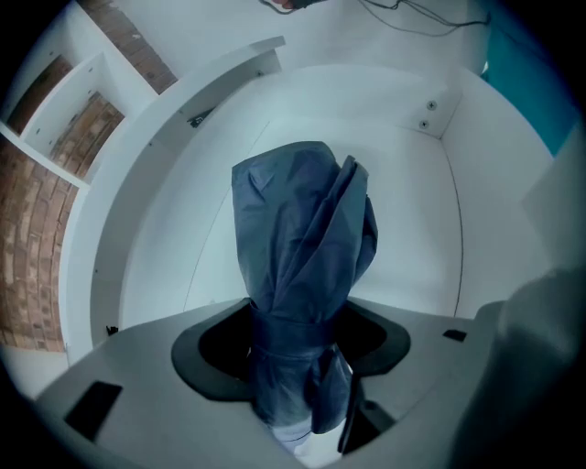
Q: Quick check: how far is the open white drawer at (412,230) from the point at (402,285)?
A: 5.5 centimeters
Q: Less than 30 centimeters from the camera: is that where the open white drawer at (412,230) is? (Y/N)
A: Y
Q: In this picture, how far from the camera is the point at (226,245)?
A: 14.2 centimeters
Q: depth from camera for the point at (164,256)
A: 11.7 centimeters
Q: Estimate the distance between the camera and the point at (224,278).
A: 13.2 centimeters
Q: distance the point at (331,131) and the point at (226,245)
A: 20.5 centimeters
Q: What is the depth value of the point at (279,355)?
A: 7.5 centimeters
